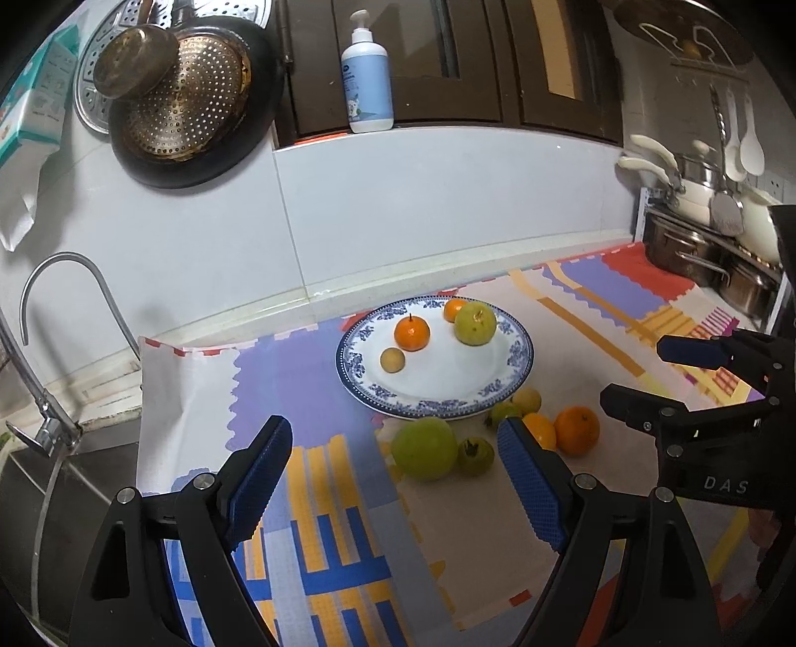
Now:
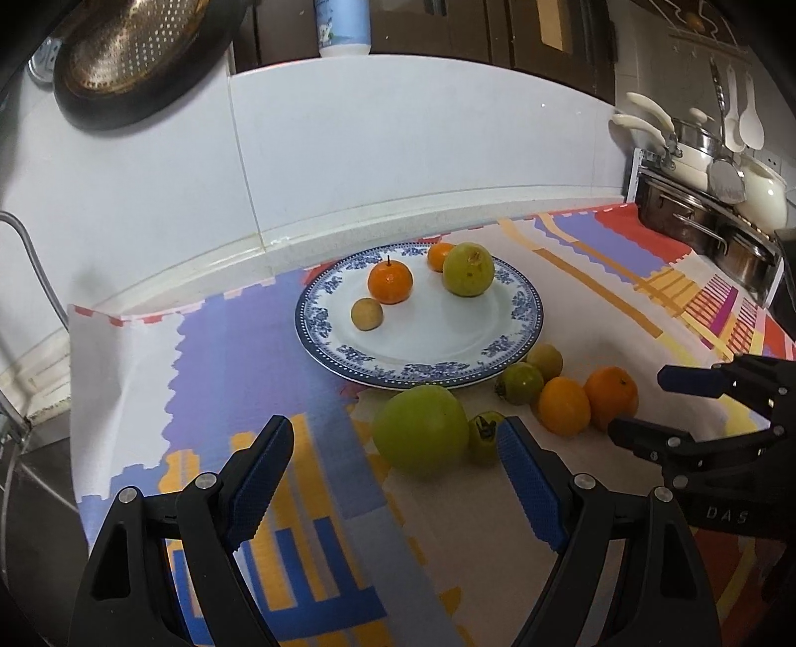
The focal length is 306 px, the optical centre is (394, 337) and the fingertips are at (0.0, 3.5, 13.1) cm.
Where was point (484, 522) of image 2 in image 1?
[466, 514]
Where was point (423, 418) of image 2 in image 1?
[427, 440]
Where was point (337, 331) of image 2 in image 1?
[369, 373]
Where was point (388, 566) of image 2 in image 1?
[395, 542]
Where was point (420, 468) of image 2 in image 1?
[423, 474]
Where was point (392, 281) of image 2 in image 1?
[412, 334]
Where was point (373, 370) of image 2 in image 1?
[395, 404]
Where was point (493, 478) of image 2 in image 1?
[475, 484]
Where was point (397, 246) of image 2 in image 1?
[419, 298]
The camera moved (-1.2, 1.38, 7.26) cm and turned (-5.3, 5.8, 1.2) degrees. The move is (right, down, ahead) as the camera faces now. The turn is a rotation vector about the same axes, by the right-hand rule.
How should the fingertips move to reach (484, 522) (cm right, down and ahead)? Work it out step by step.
Same point in image 1: (466, 514)
Lens distortion: large, but it mostly cancels out here
Without the rotation = (466, 514) rotated by (5.3, -5.8, -1.2) degrees = (435, 474)
Parallax in x = 435 - 484 = -49 px
Pixels from centre = 435 - 394 = 41 px
Depth = (focal length * move right - pixels from centre * move ahead) / parallax = (306 * (-1.2) - 41 * 7.26) / (-49) = (-367.2 - 297.66) / (-49) = -664.86 / (-49) = 13.6 cm
Right of the camera ≈ 4.8 cm
Down from the camera ≈ 9.8 cm
From the fingertips = (right, down, depth) - fingertips = (4.8, 9.8, 13.6) - (0.0, 3.5, 13.1) = (4.8, 6.3, 0.5) cm
Between the fingers? no
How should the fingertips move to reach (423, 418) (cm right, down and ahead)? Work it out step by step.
Same point in image 1: (427, 440)
Lens distortion: too large to triangulate
Depth ≈ 13.8 cm
Right of the camera = (x - centre x) * depth / focal length = (423 - 394) * 13.8 / 306 = 1.3 cm
Down from the camera = (y - centre y) * depth / focal length = (418 - 337) * 13.8 / 306 = 3.7 cm
From the fingertips = (right, down, depth) - fingertips = (1.3, 3.7, 13.8) - (0.0, 3.5, 13.1) = (1.3, 0.2, 0.7) cm
Between the fingers? maybe
